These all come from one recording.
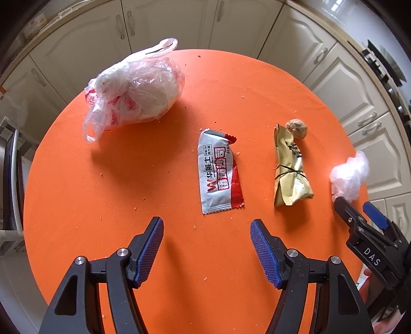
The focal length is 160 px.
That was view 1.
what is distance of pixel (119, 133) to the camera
About 6.2 inches
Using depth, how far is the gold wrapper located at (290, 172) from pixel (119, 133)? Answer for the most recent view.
About 7.3 inches
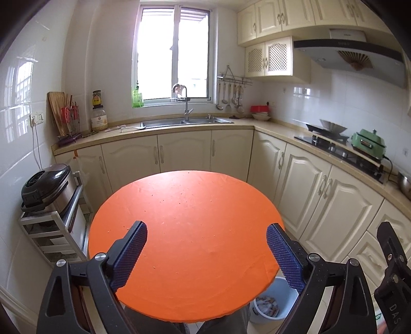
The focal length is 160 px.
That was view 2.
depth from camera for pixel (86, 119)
About 46.7 inches
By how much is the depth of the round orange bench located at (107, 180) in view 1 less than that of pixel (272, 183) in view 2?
50.9 inches
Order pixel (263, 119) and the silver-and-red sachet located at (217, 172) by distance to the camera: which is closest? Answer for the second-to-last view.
The silver-and-red sachet located at (217, 172)
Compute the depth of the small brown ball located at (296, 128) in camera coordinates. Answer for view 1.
About 6.5 inches
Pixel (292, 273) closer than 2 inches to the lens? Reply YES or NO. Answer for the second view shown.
NO
